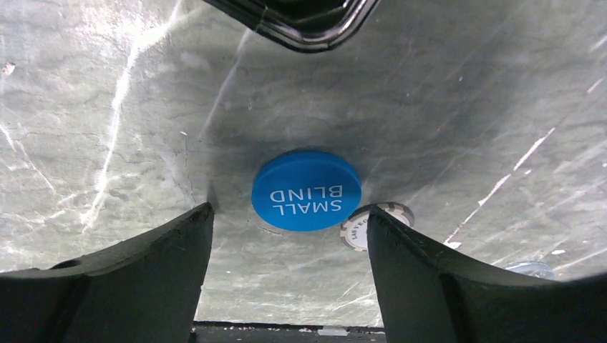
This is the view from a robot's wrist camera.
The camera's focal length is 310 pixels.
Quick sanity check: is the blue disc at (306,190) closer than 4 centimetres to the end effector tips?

Yep

